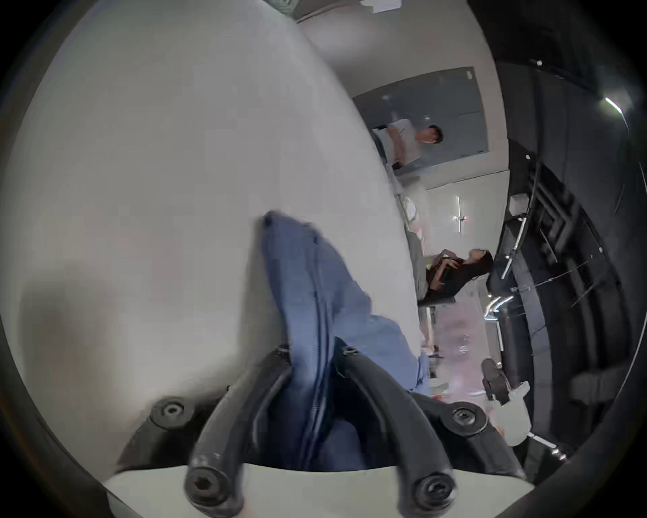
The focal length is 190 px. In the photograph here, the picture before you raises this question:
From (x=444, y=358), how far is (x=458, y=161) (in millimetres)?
6585

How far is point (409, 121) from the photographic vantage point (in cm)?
143.8

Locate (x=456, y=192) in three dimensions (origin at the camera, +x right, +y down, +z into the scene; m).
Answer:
(2.394, -1.199, 2.809)

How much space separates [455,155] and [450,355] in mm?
6541

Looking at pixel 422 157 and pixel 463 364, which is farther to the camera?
pixel 463 364

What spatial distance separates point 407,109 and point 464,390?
7975 millimetres

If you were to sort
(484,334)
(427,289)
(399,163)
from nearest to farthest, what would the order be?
(427,289), (399,163), (484,334)

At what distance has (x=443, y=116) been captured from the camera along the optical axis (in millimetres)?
1854

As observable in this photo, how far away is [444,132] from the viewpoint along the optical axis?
204.9cm

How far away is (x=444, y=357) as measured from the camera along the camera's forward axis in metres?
5.57

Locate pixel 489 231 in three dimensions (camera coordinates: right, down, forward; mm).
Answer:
(3806, -637, 3303)

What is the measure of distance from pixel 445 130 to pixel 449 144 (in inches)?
9.85

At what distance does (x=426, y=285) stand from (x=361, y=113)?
2.34m

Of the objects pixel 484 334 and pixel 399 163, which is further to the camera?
pixel 484 334

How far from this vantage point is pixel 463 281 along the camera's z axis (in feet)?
4.26

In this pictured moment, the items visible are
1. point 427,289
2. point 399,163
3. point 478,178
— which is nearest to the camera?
point 427,289

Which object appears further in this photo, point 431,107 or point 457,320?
point 457,320

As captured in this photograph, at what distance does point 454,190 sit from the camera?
278.8 cm

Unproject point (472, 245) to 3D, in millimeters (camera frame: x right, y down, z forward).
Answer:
(3584, -334, 3718)

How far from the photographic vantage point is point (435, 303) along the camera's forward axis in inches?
56.48

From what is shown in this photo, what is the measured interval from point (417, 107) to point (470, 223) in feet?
8.71

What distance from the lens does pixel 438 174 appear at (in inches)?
103.83

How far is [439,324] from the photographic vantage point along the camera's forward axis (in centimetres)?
623.0
